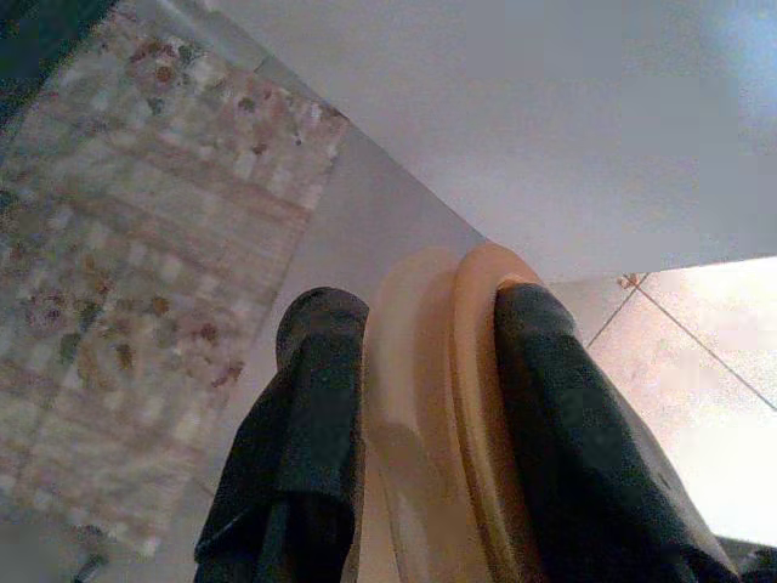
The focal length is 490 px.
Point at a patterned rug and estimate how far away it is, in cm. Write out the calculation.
Location: (163, 173)
Edges: (16, 500), (217, 58)
Size in the image = sqrt((217 - 16)^2 + (500 - 58)^2) = 486 px
Actual size: about 62.7 cm
Distance from the camera = focal length * actual size / size in the image = 490 * 62.7 / 486 = 63.2 cm
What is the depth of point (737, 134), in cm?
23.7
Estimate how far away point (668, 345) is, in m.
0.679
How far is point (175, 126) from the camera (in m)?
0.641
